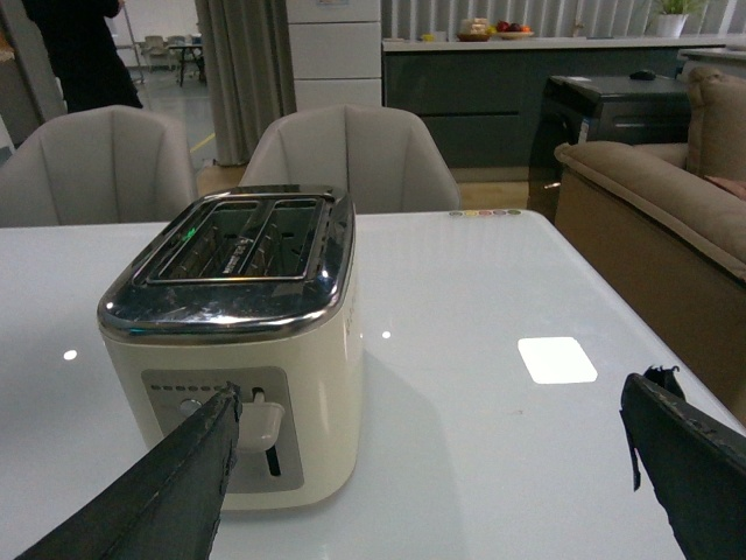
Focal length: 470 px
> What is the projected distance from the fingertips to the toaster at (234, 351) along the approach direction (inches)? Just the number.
4.8
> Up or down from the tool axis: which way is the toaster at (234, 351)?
down
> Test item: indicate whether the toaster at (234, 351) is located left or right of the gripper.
left
